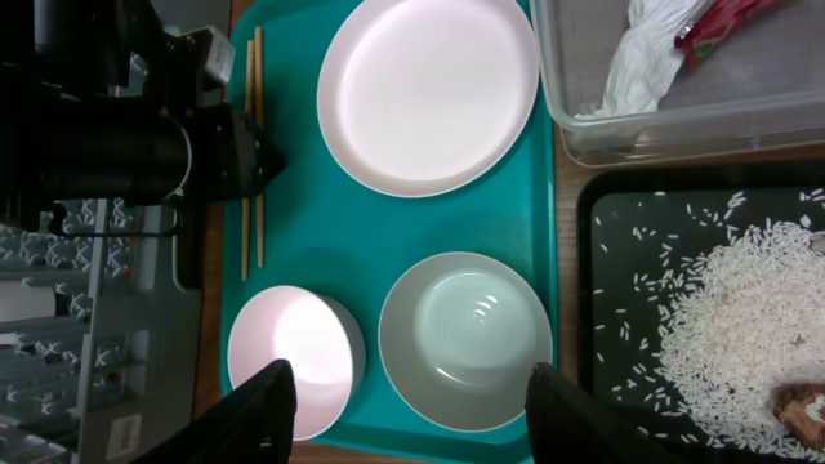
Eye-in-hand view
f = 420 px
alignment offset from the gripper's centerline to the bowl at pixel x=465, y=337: right: 4.3 cm, down: 13.6 cm
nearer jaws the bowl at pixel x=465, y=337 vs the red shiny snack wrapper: the bowl
